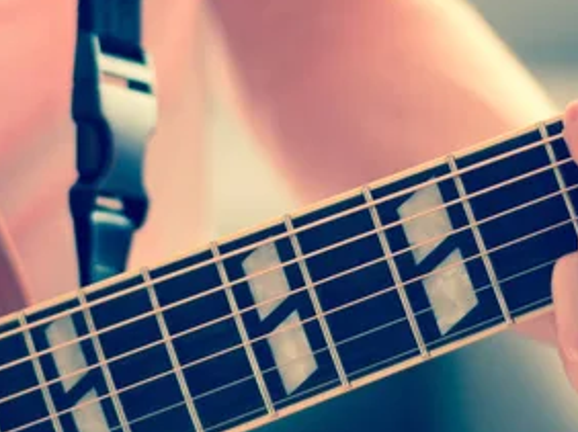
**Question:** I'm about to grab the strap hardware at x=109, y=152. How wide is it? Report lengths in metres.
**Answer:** Roughly 0.020 m.

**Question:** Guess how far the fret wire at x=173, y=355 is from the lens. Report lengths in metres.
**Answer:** That's 0.452 m.

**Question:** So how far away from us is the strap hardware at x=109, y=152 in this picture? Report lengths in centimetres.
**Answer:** That's 51.5 cm.

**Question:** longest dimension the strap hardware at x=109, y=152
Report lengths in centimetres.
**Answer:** Looks like 7.3 cm.

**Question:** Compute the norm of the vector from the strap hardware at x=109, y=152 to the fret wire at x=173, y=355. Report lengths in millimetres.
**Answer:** 84 mm or so.

